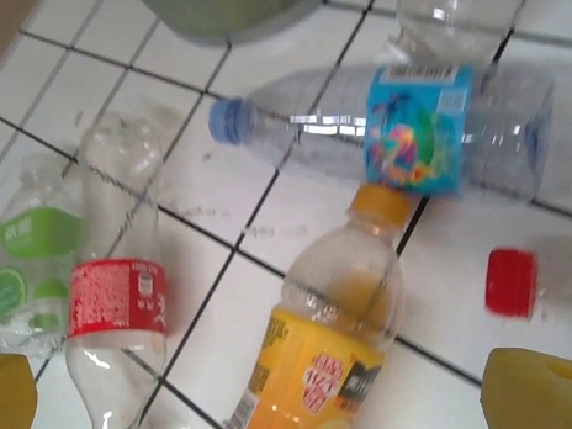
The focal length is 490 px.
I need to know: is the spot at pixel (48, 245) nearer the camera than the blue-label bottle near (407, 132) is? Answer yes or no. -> no
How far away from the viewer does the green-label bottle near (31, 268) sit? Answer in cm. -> About 32.7 centimeters from the camera.
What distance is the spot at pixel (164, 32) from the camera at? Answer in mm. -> Around 437 millimeters.
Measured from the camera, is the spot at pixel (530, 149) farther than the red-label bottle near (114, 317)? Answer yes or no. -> no
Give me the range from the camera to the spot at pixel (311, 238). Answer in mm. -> Close to 316 millimeters.
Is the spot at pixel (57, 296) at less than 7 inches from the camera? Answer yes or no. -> no
